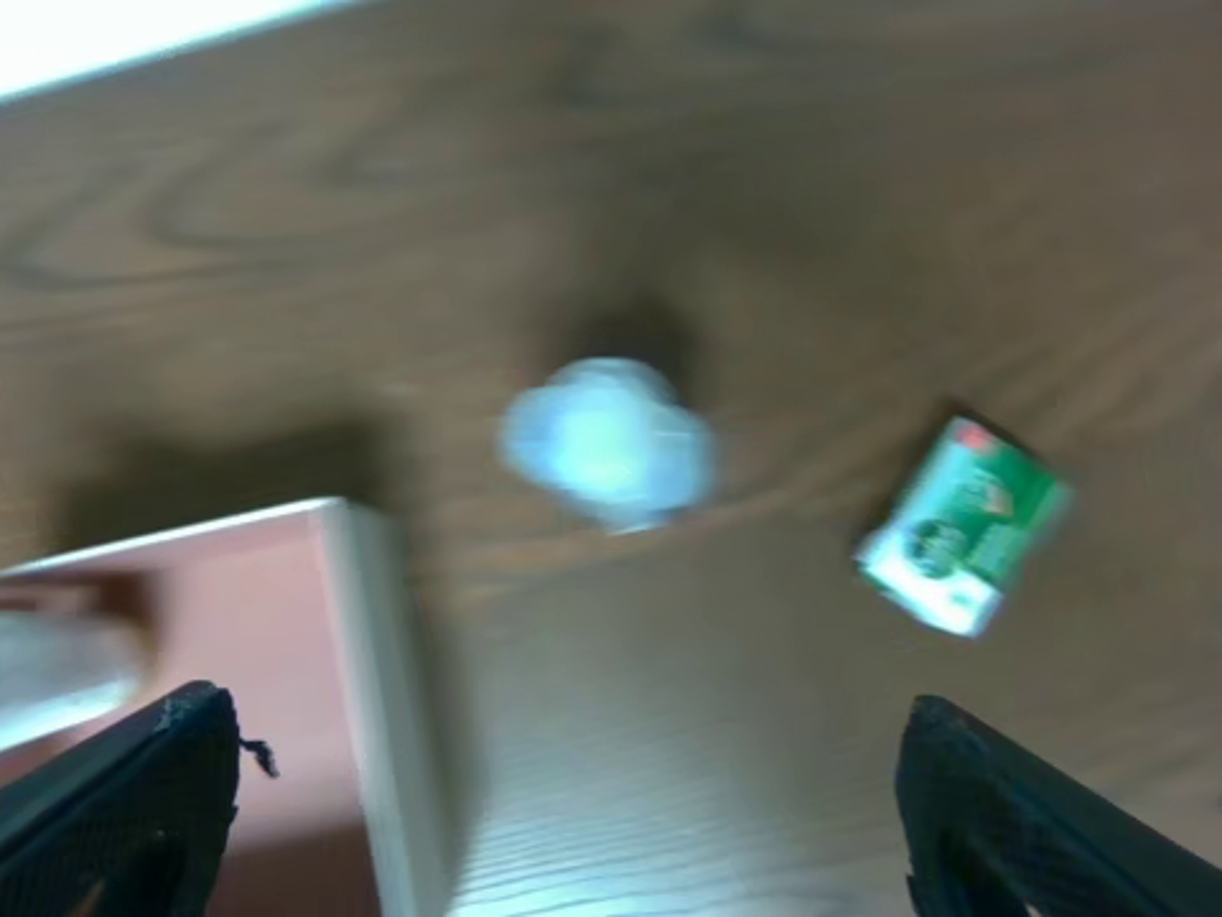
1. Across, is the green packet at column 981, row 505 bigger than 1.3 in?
yep
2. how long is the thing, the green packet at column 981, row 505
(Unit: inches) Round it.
4
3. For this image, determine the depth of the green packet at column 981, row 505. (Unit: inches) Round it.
15
